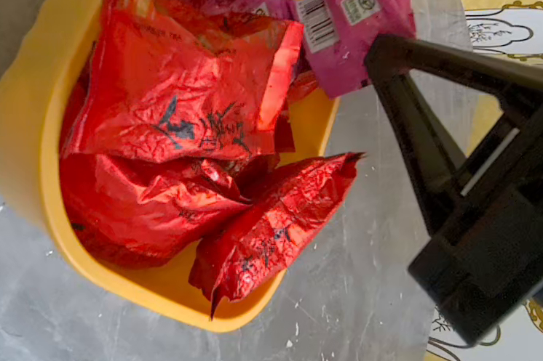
Question: Could a parallel gripper set to 2 cm close around the red tea bag seen at 297,200?
Answer: No.

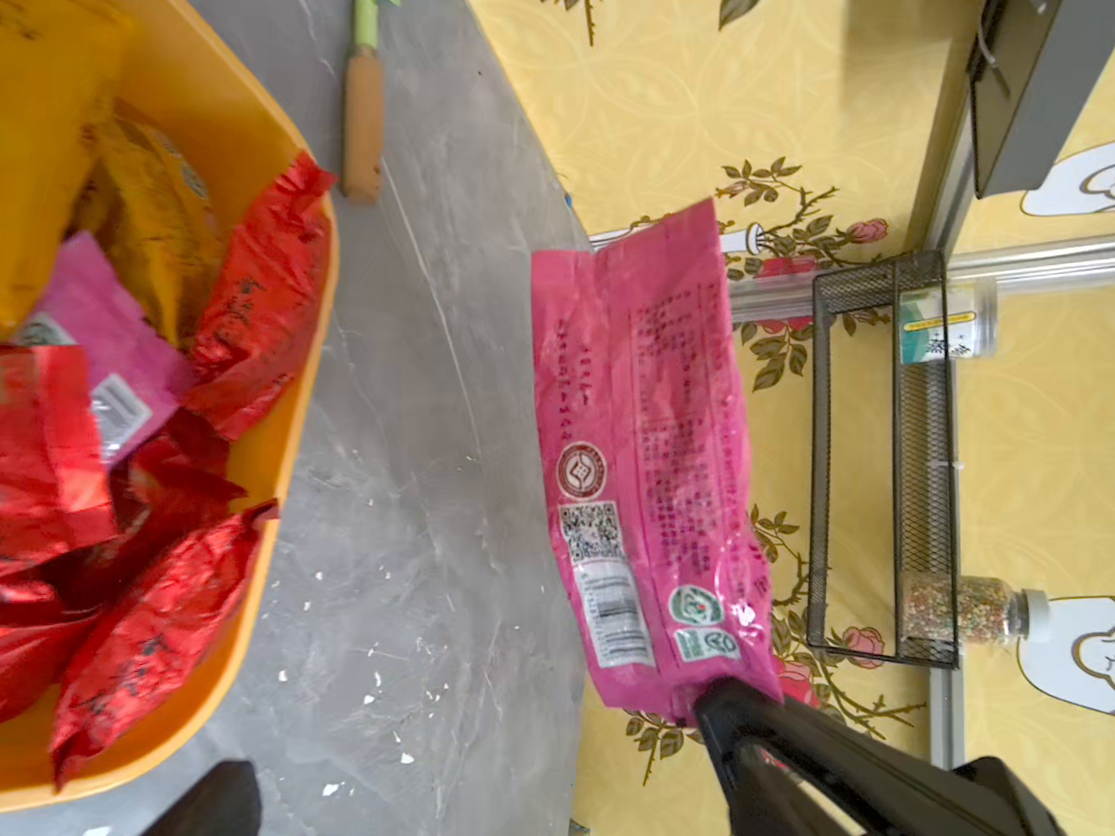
Question: Could a parallel gripper set to 8.3 cm close around the pink tea bag seen at 636,371?
Answer: Yes.

